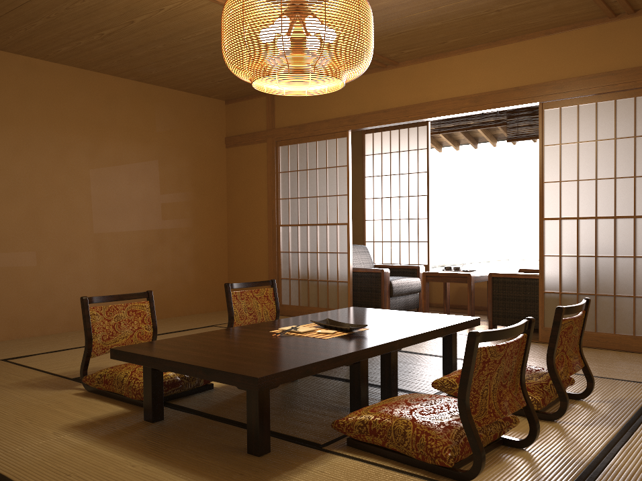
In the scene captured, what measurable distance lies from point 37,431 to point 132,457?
0.64m

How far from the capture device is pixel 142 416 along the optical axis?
2.93m

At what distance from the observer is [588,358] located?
4.19 metres

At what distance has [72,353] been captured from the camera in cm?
456

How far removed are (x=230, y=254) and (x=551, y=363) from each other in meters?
4.85

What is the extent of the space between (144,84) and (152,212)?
4.42 ft

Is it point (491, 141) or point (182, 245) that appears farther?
point (491, 141)

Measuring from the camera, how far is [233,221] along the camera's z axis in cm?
707

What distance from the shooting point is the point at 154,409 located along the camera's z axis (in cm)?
283

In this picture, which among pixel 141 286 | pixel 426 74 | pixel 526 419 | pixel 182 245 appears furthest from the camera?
pixel 182 245

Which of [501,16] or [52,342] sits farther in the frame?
[52,342]

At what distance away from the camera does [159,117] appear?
6390 mm

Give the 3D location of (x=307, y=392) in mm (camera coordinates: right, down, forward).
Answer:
(-78, 860, 3358)

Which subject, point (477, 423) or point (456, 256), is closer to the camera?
point (477, 423)

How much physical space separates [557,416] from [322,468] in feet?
3.98

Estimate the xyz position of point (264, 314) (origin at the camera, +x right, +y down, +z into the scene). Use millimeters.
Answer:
(-430, 567, 4554)

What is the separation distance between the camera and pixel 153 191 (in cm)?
633

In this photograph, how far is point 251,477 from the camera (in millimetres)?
2177

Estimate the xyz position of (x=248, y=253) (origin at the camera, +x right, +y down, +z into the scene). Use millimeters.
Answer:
(-839, 157, 6913)

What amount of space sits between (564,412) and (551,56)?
310 cm

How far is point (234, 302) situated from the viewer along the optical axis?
4345 millimetres

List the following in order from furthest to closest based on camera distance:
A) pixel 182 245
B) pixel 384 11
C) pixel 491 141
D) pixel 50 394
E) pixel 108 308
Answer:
1. pixel 491 141
2. pixel 182 245
3. pixel 384 11
4. pixel 108 308
5. pixel 50 394

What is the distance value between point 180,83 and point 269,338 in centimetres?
407
